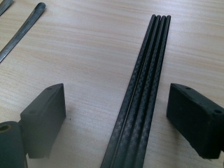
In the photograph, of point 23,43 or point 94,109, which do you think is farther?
point 23,43

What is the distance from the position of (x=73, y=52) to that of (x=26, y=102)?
0.181ft

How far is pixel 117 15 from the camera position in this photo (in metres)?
0.157

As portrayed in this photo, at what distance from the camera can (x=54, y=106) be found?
0.069m

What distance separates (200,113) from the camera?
0.067 metres

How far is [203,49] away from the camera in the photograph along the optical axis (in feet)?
0.455

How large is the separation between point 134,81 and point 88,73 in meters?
0.037

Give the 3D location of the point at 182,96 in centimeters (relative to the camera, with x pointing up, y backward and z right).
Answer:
(-0.6, -7.9, 3.5)

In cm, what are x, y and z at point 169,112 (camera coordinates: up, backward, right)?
(-1.8, -10.1, 3.7)

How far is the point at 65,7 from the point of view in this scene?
0.532ft

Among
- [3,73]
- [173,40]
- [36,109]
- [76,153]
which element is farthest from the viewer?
[173,40]

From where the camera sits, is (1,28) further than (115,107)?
Yes

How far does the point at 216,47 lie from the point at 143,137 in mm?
109

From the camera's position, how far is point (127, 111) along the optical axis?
105mm

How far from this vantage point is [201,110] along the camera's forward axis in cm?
6.7

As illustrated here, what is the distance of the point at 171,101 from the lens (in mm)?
88

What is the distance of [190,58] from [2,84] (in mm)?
155
